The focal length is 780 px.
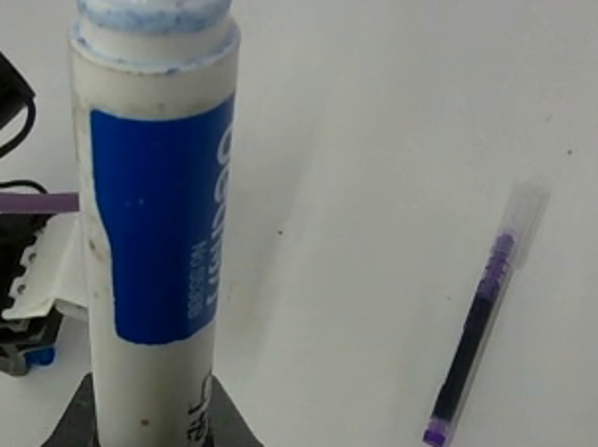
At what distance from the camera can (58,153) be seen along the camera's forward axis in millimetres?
605

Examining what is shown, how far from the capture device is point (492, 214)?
16.58 inches

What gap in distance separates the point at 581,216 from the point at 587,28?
122mm

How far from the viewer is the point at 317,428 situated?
0.392 metres

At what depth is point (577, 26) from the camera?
468 mm

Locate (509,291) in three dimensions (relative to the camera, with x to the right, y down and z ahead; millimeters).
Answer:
(100, 34, 394)

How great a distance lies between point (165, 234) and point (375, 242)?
37.3cm

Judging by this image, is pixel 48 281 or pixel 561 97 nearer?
pixel 48 281

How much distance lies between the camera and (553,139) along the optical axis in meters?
0.432

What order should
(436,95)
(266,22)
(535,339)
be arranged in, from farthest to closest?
(266,22), (436,95), (535,339)

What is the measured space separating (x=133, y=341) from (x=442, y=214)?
365 mm

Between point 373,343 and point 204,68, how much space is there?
0.355m

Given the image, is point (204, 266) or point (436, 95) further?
point (436, 95)

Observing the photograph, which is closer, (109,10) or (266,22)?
(109,10)

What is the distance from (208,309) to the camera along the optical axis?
82 mm

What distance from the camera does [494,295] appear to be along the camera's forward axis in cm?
39.0

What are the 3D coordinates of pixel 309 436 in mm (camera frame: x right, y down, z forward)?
(5, 108, 391)

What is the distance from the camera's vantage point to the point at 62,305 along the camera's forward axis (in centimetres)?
38.1

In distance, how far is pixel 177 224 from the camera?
7.1cm

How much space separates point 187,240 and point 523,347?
328mm

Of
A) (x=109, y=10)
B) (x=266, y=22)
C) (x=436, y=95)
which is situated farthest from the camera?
(x=266, y=22)

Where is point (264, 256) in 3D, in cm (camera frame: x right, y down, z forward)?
(-2.1, 2.0, 46.5)

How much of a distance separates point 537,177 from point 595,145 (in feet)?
0.100
